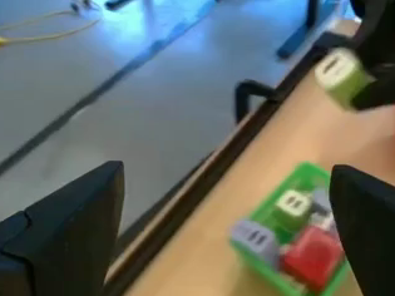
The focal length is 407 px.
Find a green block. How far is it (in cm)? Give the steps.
Pixel: (339, 78)
Edges: (324, 57), (359, 92)
Span in the image = √((359 - 324)² + (92 - 57)²) = 49 px
Real span ≈ 3.7 cm
Distance = focal length × real span / span in the image = 407 × 3.7 / 49 = 30.7 cm
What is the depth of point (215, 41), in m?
2.394
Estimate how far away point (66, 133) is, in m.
1.923
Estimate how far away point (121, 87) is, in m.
2.154
